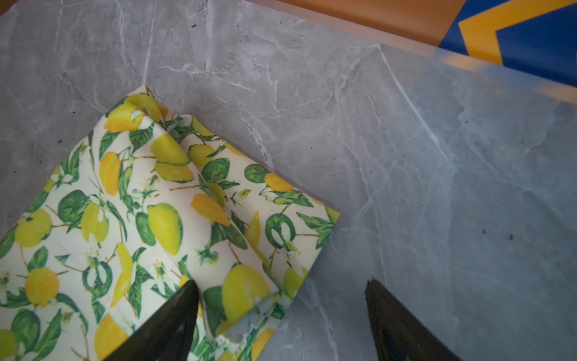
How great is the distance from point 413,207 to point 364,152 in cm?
4.8

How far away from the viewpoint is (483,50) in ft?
0.603

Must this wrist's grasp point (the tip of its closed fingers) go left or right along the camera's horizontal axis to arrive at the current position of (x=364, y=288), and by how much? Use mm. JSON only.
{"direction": "right", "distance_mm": 51}

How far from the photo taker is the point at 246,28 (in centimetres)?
21.9

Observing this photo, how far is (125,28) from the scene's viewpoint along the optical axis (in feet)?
0.823

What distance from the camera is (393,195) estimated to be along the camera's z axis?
14.2cm

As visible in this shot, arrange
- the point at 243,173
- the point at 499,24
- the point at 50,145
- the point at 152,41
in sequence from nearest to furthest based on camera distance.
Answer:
the point at 243,173 < the point at 499,24 < the point at 50,145 < the point at 152,41

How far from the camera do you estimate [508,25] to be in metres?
0.165

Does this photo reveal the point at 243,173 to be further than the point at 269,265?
Yes

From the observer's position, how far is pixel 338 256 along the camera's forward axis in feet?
0.439

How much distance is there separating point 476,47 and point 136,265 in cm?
31.5

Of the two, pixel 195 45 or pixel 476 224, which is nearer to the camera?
pixel 476 224

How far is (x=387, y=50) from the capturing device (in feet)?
0.602

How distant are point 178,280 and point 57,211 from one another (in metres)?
0.126

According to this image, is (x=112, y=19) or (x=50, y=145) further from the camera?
(x=112, y=19)

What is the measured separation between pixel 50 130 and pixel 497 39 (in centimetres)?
43.7

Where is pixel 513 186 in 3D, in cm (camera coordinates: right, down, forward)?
(15.3, 0.6, 13.3)

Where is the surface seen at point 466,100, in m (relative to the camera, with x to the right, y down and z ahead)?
(0.144, -0.055, 0.157)

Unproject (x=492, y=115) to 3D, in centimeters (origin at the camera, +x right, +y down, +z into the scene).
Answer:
(15.7, -4.3, 15.1)

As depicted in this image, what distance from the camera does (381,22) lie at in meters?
0.213

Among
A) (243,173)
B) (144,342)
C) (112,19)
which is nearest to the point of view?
(144,342)

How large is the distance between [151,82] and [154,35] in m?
0.069

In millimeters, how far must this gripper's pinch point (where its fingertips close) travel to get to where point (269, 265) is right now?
24

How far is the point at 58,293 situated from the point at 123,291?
0.059 meters

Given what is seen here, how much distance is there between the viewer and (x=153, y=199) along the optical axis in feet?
0.344

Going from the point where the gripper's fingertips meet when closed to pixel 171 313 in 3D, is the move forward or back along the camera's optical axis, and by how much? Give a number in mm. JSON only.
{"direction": "back", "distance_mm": 21}

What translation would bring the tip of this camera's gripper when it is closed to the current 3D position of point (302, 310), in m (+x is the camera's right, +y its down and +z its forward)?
(0.012, 0.028, 0.031)
